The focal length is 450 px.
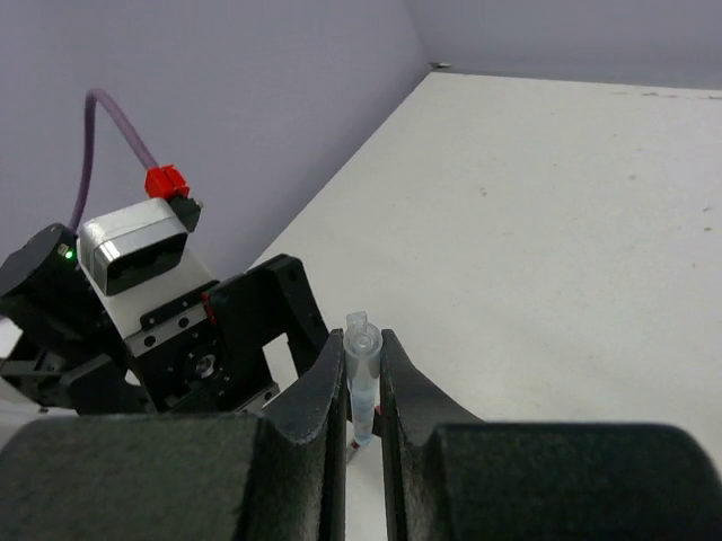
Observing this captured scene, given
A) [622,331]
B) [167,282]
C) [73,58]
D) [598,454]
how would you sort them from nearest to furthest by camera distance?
[598,454] < [167,282] < [622,331] < [73,58]

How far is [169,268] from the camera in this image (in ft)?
0.747

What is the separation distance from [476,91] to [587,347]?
20.43 inches

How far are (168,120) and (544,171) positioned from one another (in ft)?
1.778

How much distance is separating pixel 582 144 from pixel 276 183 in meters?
0.499

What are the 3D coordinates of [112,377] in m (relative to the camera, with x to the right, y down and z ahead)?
(-0.125, 0.048, 0.212)

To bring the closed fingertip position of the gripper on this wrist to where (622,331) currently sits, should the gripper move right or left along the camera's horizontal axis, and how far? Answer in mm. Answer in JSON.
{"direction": "right", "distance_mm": 247}

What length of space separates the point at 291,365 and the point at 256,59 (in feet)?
1.581

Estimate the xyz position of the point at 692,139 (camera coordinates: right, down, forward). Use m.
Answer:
(0.381, -0.164, 0.518)

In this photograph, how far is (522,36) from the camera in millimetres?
715

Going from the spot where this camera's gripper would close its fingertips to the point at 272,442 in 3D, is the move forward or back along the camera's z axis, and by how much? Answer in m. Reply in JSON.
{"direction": "back", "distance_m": 0.108}

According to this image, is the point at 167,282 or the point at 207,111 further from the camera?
the point at 207,111

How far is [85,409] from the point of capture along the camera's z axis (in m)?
0.204

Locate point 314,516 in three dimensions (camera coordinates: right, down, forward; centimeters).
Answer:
(-0.8, 3.4, 6.3)

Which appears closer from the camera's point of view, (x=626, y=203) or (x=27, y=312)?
(x=27, y=312)

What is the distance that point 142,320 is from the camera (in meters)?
0.227

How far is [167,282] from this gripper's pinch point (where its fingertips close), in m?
0.137

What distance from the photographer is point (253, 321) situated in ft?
0.875

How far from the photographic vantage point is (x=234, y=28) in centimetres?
66.1

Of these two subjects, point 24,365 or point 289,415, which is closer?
point 289,415

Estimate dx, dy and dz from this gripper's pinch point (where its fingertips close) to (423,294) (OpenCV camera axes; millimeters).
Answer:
(70, 4, 418)

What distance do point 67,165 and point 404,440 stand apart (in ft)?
2.260

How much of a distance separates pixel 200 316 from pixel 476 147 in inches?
21.92

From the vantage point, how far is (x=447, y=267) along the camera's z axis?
0.575 meters

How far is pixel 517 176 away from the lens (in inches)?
24.06

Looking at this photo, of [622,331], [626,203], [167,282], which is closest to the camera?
[167,282]

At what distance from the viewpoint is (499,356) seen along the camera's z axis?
472 mm
